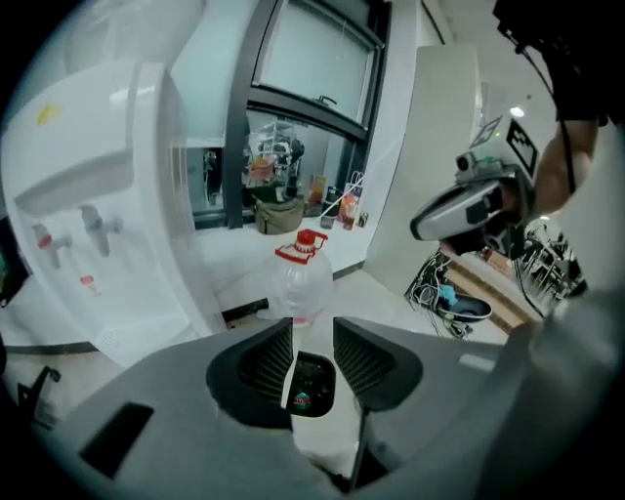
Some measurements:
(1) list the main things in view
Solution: water dispenser, clear plastic bottle, window, green bag, cables, handheld device, person's arm
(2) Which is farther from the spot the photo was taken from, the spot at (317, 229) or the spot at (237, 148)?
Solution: The spot at (317, 229) is further.
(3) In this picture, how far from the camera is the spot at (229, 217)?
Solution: That's 680mm.
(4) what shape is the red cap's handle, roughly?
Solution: a loop
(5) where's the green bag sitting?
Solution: on the windowsill
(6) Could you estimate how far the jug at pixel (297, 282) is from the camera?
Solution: Maybe 459mm.
